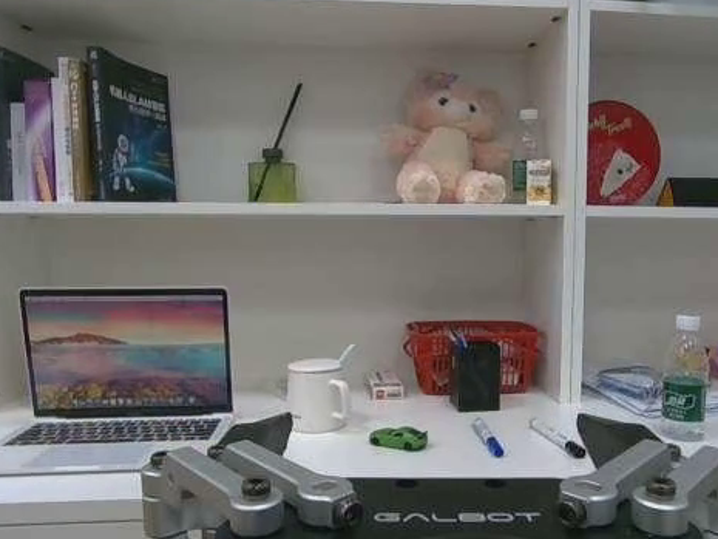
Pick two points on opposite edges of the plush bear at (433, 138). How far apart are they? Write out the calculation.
True size ≈ 20.9 cm
Edges: (386, 138), (493, 138)
Size in pixels = 493 − 386 = 107 px
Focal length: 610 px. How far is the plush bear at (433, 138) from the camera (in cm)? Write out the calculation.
Depth = focal length × true size / size in pixels = 610 × 20.9 / 107 = 119.1 cm
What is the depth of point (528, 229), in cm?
123.6
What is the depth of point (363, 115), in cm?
121.2
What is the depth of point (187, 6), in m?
0.984
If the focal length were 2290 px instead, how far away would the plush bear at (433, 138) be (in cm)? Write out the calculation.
Depth = focal length × true size / size in pixels = 2290 × 20.9 / 107 = 447.3 cm
